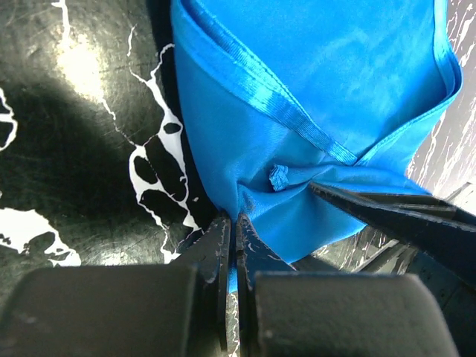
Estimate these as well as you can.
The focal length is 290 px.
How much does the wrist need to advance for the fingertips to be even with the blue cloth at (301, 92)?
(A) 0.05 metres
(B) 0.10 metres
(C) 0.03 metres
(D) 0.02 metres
(A)
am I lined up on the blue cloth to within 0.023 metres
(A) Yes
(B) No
(B)
